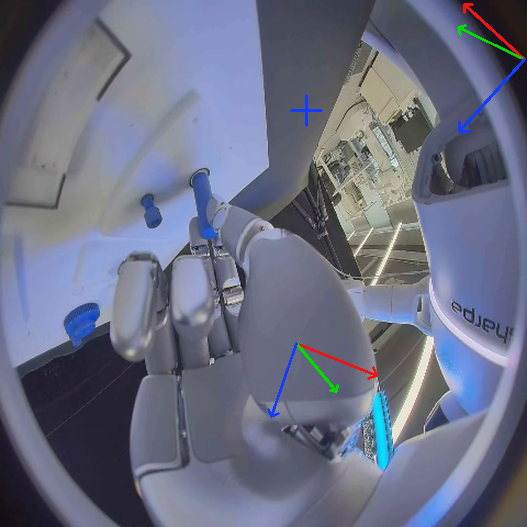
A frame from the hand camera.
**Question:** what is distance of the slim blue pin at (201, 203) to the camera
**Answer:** About 0.113 m.

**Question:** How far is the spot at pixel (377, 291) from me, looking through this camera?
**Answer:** About 0.353 m.

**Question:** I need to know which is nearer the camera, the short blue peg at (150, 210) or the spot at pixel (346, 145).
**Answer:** The short blue peg at (150, 210).

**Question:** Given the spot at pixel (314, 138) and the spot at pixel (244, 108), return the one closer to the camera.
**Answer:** The spot at pixel (244, 108).

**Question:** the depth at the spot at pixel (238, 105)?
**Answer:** About 0.090 m.

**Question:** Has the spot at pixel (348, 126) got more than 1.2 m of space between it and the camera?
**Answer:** Yes.

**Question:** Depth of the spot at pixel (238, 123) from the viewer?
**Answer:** About 0.107 m.

